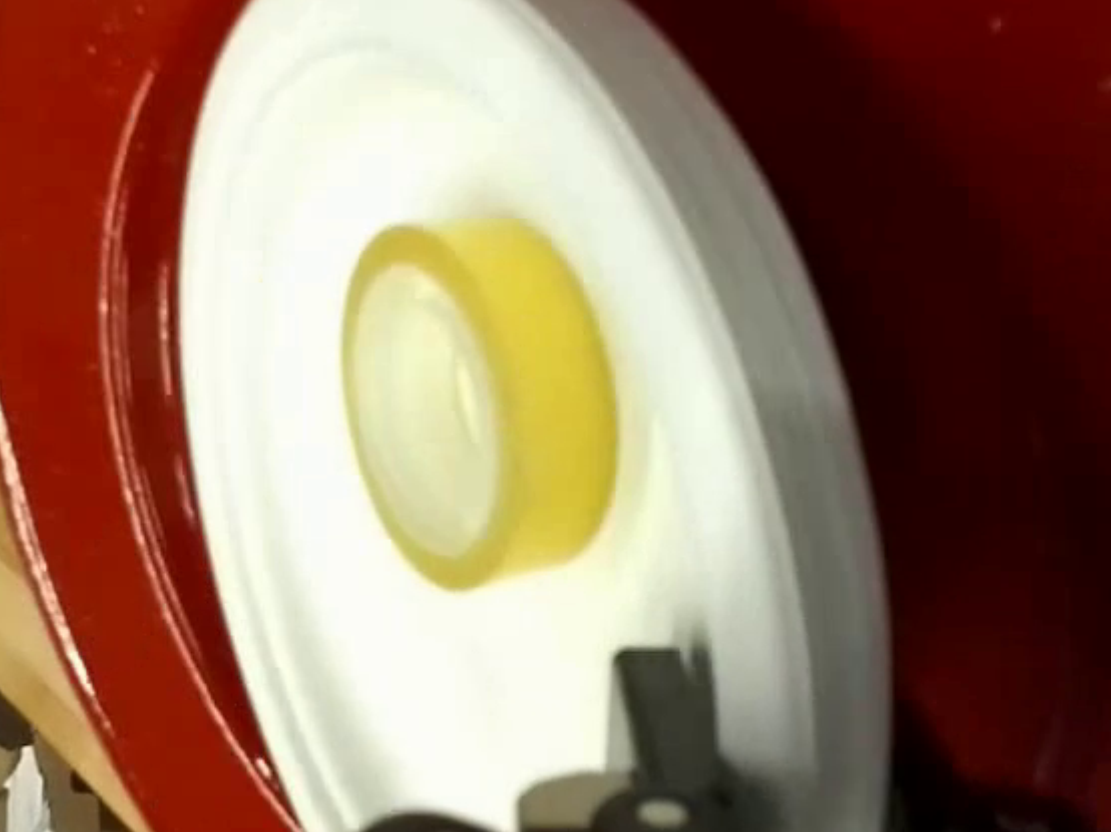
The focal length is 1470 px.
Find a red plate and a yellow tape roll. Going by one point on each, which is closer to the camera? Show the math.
Red plate: at (1017, 103), depth ≈ 15.0 cm
Yellow tape roll: at (482, 424), depth ≈ 18.3 cm
Depths: 15.0 < 18.3
Closer: red plate
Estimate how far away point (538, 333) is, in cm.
17.7
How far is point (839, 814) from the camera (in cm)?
14.1
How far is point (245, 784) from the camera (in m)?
0.32
